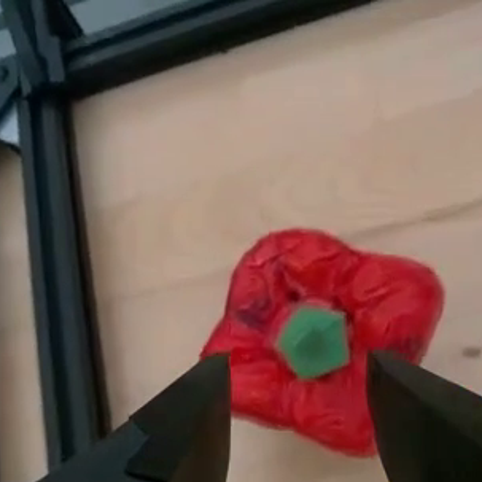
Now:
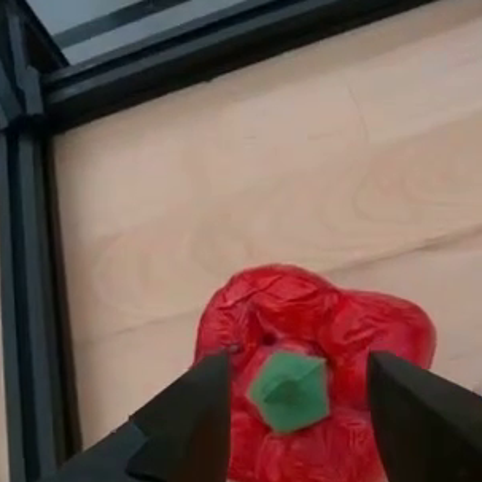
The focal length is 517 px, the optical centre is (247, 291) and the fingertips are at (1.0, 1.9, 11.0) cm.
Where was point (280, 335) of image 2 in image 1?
[304, 292]
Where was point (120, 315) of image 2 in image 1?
[142, 277]
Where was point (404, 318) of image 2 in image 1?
[417, 279]
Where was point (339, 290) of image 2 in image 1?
[358, 252]
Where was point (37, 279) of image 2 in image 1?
[64, 241]
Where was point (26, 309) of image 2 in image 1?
[54, 269]
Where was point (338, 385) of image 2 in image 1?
[356, 336]
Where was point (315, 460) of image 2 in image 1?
[336, 402]
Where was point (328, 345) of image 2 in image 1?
[348, 301]
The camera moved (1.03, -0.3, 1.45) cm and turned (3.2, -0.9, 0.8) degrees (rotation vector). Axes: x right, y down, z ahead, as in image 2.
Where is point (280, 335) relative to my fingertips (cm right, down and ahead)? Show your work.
Same point in image 1: (304, 292)
Lens distortion: small
With the camera's turn undone = (304, 292) rotated by (-3.2, 0.9, -0.8) degrees = (313, 320)
Parallax in x = 313 − 280 = 33 px
Pixels from centre = 313 − 247 = 66 px
Depth = (focal length × move right − pixels from centre × move ahead) ÷ parallax = (517 × 1.03 − 66 × 1.45) ÷ 33 = (532.51 − 95.7) ÷ 33 = 436.81 ÷ 33 = 13.2 cm
Right of the camera = (x − centre x) × depth ÷ focal length = (280 − 247) × 13.2 ÷ 517 = 0.8 cm
Down from the camera = (y − centre y) × depth ÷ focal length = (335 − 291) × 13.2 ÷ 517 = 1.1 cm
From the fingertips = (right, down, depth) − fingertips = (0.8, 1.1, 13.2) − (1.0, 1.9, 11.0) = (-0.2, -0.8, 2.2) cm
Between the fingers? no
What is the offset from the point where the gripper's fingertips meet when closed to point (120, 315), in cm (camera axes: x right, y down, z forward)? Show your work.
Same point in image 1: (142, 277)
Lens distortion: small
With the camera's turn undone = (142, 277) rotated by (-3.2, 0.9, -0.8) degrees = (150, 307)
Parallax in x = 150 − 120 = 30 px
Pixels from centre = 150 − 247 = -97 px
Depth = (focal length × move right − pixels from centre × move ahead) ÷ parallax = (517 × 1.03 − (-97) × 1.45) ÷ 30 = (532.51 − (-140.65)) ÷ 30 = 673.16 ÷ 30 = 22.4 cm
Right of the camera = (x − centre x) × depth ÷ focal length = (120 − 247) × 22.4 ÷ 517 = -5.5 cm
Down from the camera = (y − centre y) × depth ÷ focal length = (315 − 291) × 22.4 ÷ 517 = 1.0 cm
From the fingertips = (right, down, depth) − fingertips = (-5.5, 1.0, 22.4) − (1.0, 1.9, 11.0) = (-6.5, -0.9, 11.4) cm
Between the fingers? no
